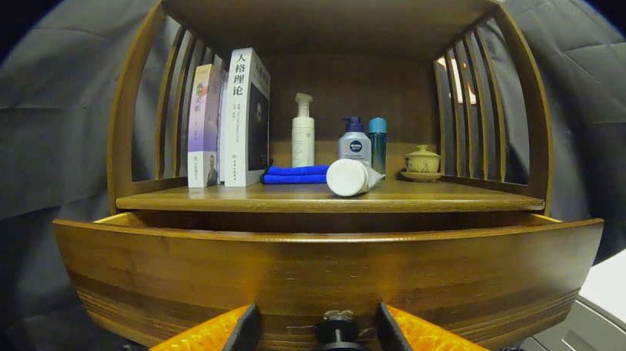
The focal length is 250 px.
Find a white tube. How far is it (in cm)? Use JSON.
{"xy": [352, 177], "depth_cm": 22.3}
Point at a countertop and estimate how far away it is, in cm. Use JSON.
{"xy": [175, 198], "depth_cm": 23.3}
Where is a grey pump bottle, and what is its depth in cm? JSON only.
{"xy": [355, 142], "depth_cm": 43.6}
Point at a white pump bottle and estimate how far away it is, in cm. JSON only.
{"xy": [303, 132], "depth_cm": 43.9}
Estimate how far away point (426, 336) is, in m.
0.100
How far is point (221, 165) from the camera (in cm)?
40.3
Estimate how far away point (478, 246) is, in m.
0.136
